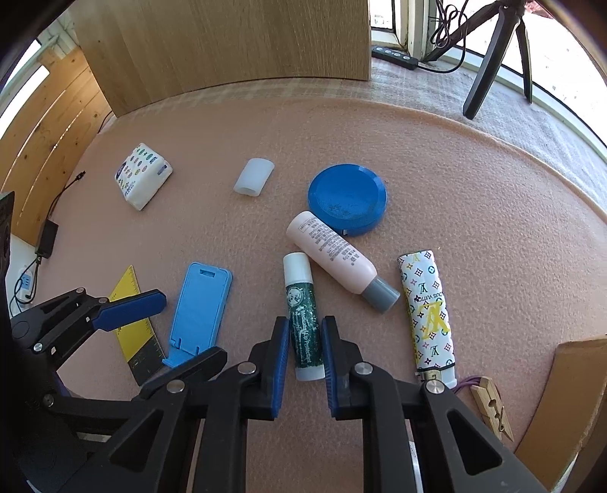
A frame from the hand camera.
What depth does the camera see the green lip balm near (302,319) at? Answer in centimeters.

11.8

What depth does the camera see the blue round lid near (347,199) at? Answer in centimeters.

13.7

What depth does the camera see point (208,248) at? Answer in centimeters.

16.1

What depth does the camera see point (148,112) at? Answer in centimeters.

28.2

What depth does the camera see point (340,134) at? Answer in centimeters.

17.1

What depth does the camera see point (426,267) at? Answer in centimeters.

11.9

